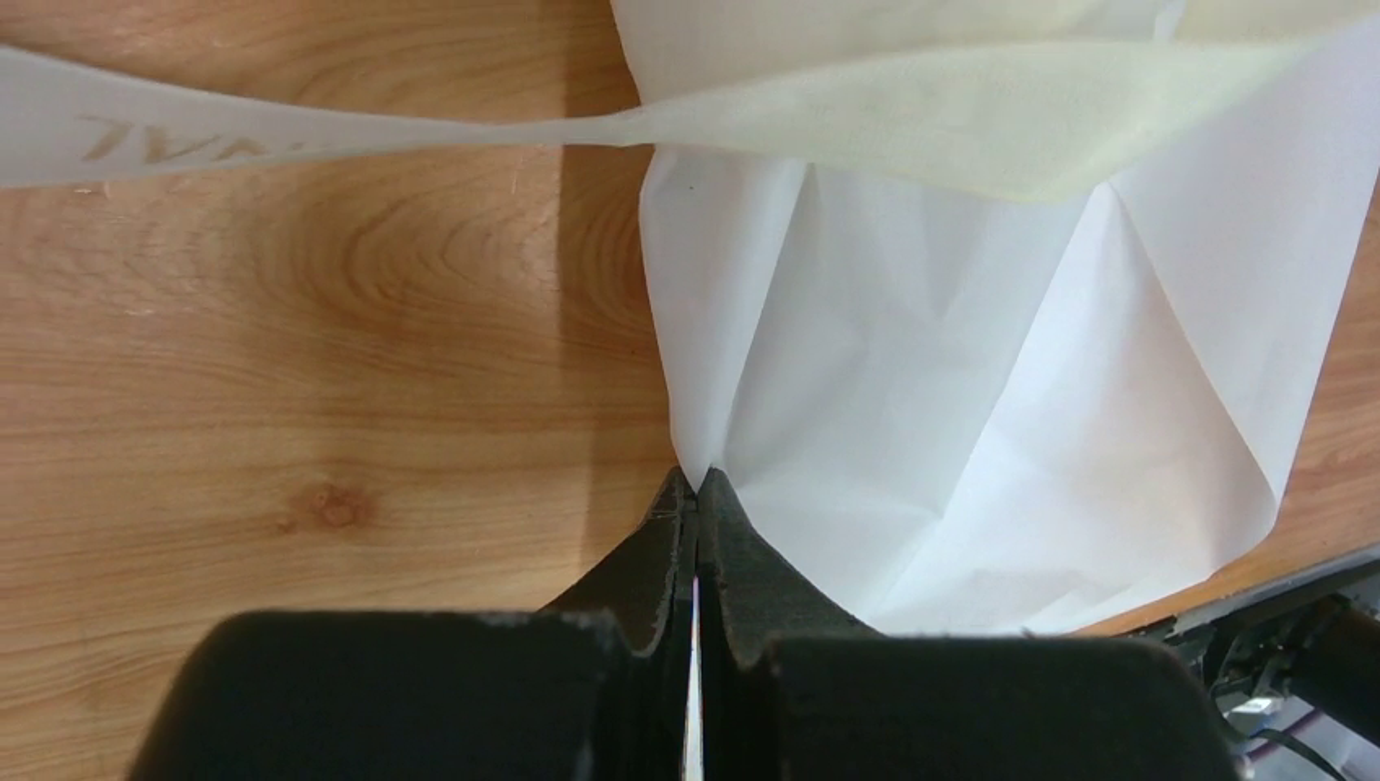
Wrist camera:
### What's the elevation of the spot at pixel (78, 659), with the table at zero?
About 0.0 centimeters.

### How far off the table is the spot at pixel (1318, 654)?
About 2.3 centimeters.

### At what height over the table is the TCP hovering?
About 1.8 centimeters.

